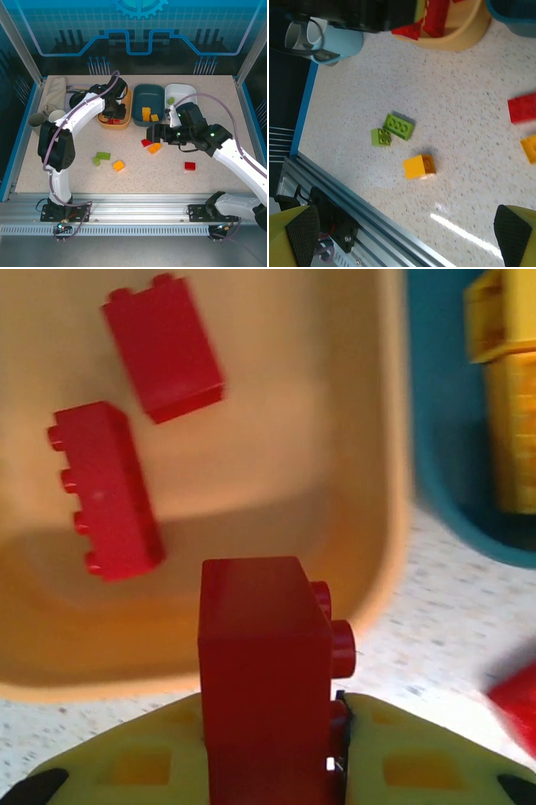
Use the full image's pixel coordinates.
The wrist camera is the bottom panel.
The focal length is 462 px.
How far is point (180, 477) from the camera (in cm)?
19.8
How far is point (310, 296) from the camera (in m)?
0.189
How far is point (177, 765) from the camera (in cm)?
6.4
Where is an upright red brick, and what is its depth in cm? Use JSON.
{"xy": [264, 648], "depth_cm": 5.9}
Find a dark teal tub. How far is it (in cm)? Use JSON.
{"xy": [452, 511], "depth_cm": 14.4}
